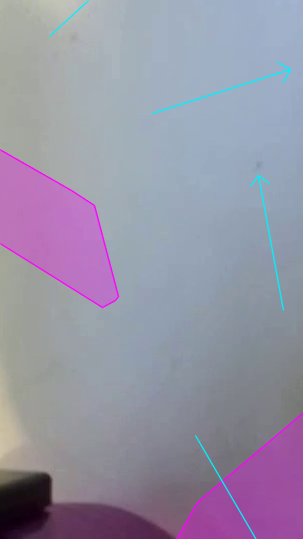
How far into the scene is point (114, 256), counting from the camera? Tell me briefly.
It's 17.9 centimeters away.
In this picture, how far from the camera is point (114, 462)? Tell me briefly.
17.9 centimeters.
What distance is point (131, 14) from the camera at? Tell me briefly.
I'd estimate 17.5 centimeters.
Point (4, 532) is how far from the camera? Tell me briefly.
Approximately 13.6 centimeters.
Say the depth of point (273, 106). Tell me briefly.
Roughly 15.3 centimeters from the viewpoint.
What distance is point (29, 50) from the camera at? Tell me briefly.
The depth is 19.6 centimeters.
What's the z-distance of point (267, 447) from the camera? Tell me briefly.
Its depth is about 15.3 centimeters.
